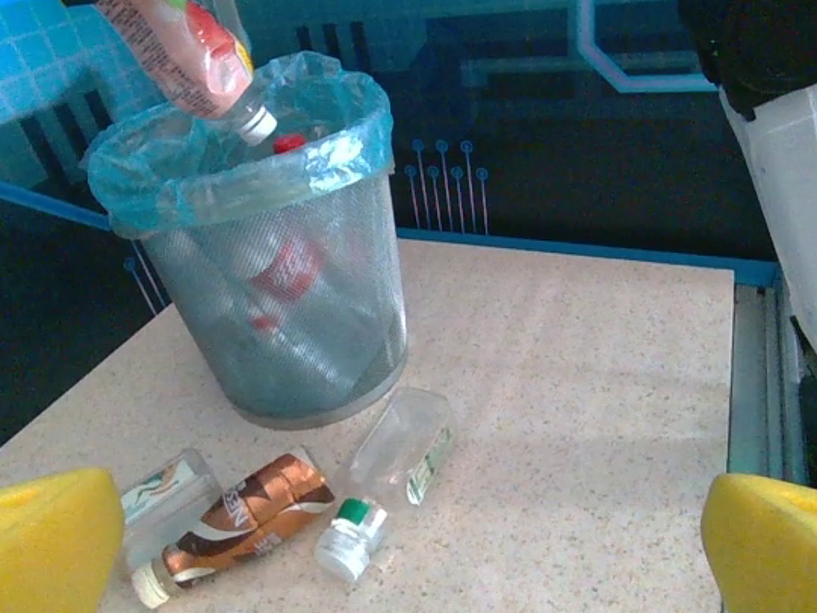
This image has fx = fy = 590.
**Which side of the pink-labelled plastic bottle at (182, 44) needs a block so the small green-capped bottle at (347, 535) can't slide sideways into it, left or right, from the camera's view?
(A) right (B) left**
A

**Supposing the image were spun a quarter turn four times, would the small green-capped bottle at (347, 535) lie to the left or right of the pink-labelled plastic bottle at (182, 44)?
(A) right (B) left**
A

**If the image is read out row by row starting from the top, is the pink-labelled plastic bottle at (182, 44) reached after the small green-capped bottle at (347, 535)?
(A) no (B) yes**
A

